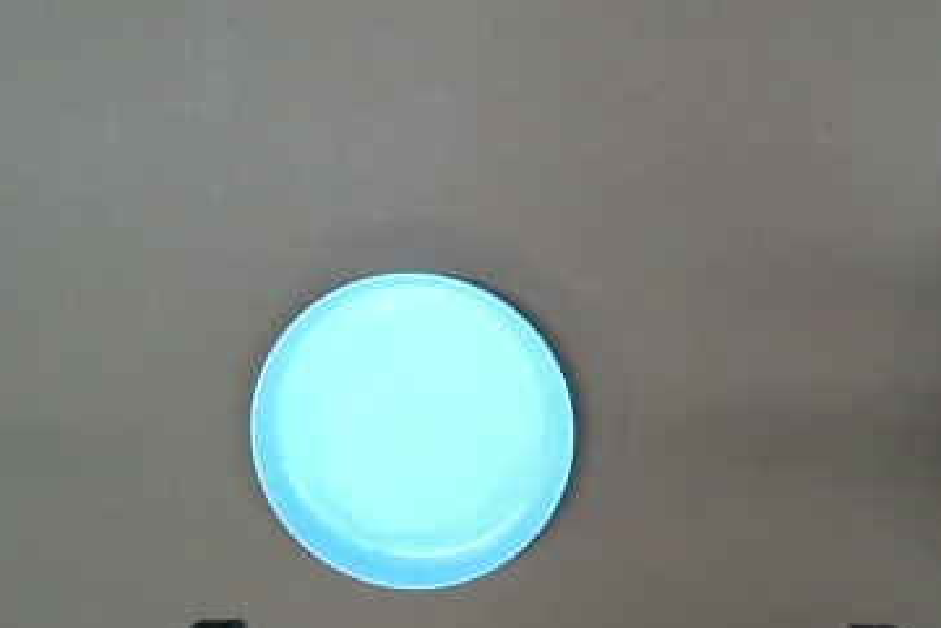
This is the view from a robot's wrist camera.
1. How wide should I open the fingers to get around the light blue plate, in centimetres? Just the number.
18.5
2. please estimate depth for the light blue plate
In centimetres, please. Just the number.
59.4
